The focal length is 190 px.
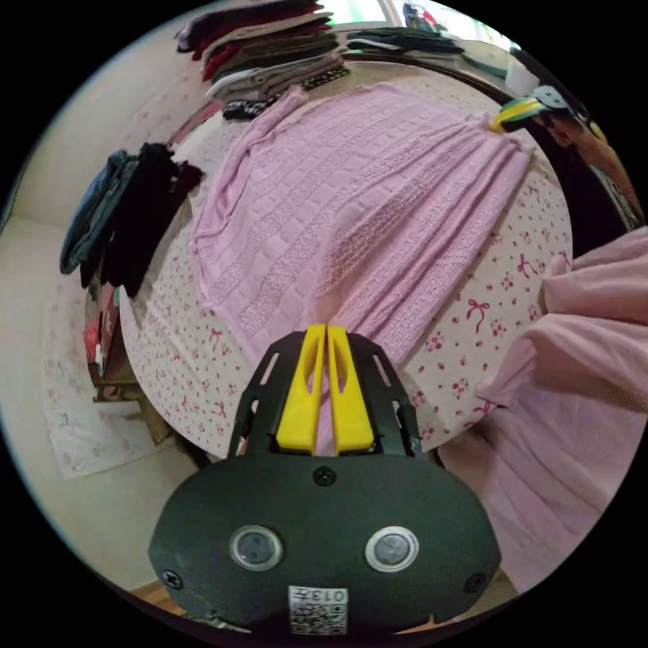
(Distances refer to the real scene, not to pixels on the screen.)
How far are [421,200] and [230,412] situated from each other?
15.70 inches

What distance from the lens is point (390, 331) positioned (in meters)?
0.191

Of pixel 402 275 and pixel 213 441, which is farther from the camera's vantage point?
pixel 213 441

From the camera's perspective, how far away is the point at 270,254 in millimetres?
247

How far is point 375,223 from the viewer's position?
0.592 ft

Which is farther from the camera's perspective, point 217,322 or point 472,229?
point 217,322

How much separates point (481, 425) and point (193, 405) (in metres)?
0.467

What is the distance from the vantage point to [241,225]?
275mm

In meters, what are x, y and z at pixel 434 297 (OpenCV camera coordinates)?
(0.110, -0.034, 0.176)

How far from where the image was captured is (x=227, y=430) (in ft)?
0.877

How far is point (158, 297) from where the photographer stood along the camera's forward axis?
35.4cm

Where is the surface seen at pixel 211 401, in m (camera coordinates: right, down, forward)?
(-0.199, 0.122, 0.278)

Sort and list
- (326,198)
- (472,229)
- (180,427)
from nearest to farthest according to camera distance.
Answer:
(472,229), (326,198), (180,427)

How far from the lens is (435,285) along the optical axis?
17.7 centimetres

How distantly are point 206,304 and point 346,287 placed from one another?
231mm

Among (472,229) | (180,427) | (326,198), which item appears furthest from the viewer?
(180,427)

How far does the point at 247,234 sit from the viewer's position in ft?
0.855

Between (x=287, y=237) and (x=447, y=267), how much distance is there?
0.205 metres

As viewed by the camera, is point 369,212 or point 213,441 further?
point 213,441

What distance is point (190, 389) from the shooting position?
297 mm

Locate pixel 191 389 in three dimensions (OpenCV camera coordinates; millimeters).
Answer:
(-257, 113, 296)

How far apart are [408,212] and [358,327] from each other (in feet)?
0.468

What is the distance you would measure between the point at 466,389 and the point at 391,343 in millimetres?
110
